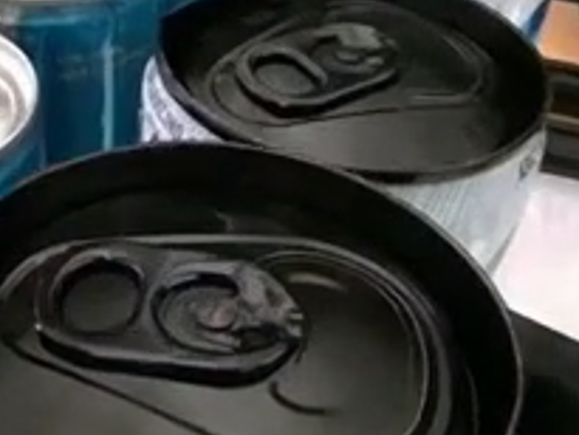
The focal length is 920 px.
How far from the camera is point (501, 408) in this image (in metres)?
0.087

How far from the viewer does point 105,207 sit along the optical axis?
9.5 centimetres

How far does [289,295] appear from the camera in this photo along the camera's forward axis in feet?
0.291

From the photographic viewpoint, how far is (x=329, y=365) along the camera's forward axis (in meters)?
0.085

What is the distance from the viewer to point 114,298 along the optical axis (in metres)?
0.086

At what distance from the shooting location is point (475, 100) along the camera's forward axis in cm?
13.1

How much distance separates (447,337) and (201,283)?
0.078 ft

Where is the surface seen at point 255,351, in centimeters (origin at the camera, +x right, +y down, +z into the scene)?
(-0.3, 1.2, 8.4)

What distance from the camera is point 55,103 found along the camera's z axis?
18.4cm

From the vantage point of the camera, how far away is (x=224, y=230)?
0.095m

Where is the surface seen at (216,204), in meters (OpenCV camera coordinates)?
(-0.008, -0.001, 0.098)

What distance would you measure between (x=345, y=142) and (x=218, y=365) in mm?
47

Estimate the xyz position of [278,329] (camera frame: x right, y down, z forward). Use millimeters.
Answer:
(-1, 10, 85)

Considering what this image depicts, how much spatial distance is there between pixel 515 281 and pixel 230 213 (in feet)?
1.020

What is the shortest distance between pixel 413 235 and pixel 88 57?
0.107m

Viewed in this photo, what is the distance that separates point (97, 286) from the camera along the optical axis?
87 mm
